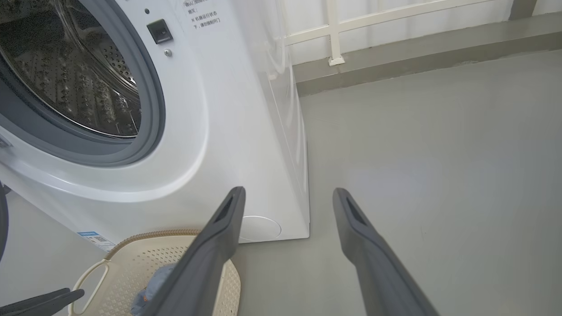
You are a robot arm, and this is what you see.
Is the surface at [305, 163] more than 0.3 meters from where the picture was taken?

yes

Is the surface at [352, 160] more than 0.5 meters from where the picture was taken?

yes

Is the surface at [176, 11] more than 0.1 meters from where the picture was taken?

yes

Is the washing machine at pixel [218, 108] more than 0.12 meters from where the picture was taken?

yes

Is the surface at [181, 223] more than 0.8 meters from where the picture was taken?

no

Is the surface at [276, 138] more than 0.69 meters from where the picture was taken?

no

